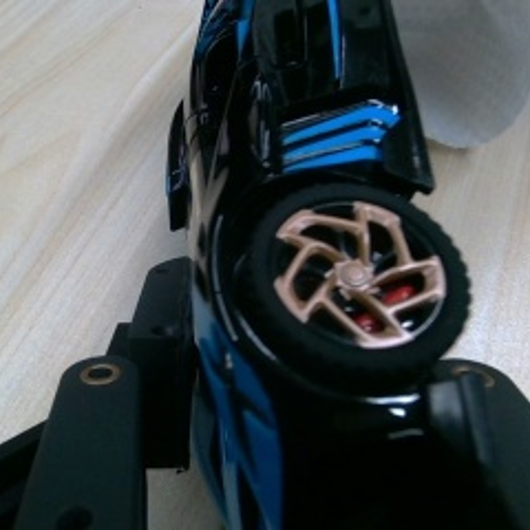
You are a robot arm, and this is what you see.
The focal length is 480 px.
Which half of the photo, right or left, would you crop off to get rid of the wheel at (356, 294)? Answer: right
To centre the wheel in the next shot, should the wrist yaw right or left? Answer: right
